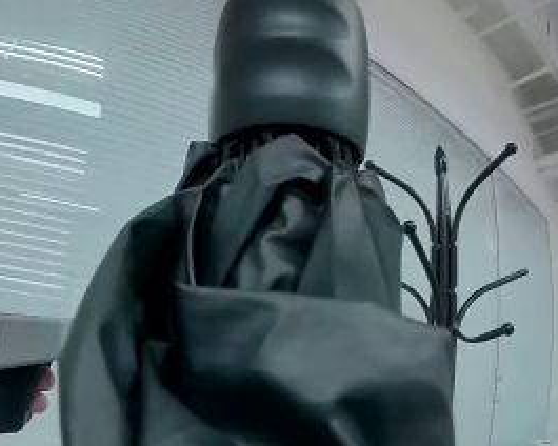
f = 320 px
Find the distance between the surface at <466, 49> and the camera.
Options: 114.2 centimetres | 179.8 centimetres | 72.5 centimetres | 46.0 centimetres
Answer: 179.8 centimetres
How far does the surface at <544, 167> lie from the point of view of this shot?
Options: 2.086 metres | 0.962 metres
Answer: 2.086 metres
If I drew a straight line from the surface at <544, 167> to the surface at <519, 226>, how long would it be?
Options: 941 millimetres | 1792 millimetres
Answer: 941 millimetres
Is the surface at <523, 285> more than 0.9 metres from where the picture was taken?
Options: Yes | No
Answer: Yes
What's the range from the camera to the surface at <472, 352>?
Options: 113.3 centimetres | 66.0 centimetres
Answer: 113.3 centimetres
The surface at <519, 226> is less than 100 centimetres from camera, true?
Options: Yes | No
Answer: No
